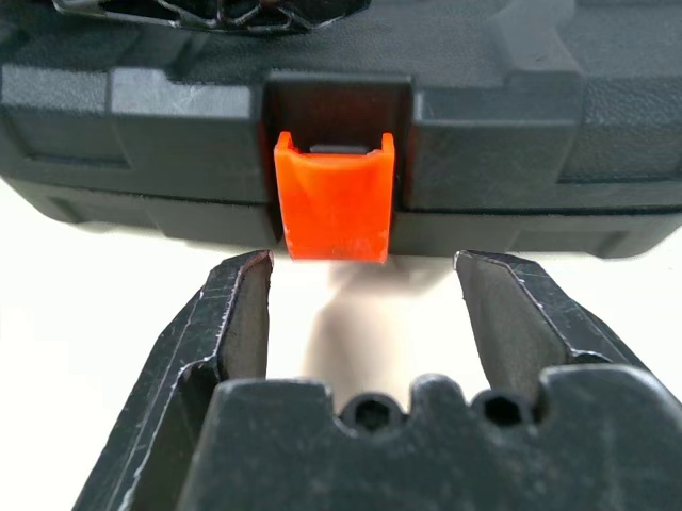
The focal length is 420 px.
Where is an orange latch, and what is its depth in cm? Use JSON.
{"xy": [330, 191], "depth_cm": 9.3}
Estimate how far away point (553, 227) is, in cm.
11.8
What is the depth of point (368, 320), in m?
0.125
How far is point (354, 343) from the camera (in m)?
0.121
